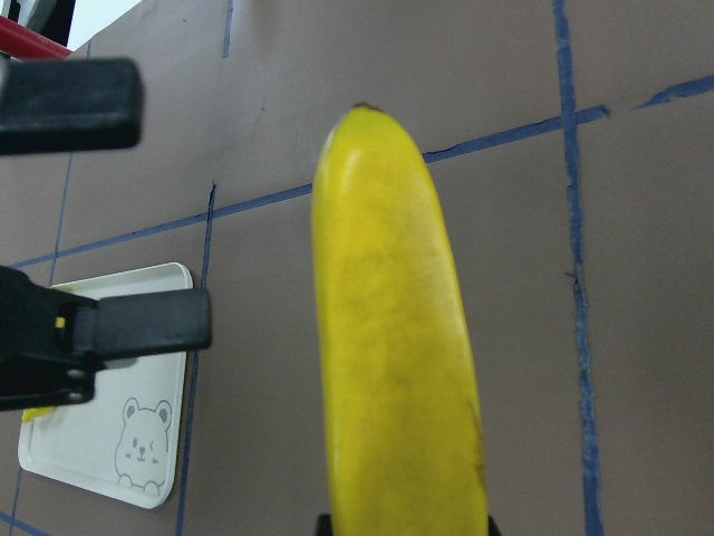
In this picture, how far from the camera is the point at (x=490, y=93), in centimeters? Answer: 40.1 cm
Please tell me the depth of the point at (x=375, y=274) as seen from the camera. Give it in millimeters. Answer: 113 mm
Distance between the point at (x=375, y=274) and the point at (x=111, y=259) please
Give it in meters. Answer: 0.697 m
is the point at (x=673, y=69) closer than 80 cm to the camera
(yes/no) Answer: Yes
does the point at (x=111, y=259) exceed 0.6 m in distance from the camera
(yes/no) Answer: Yes
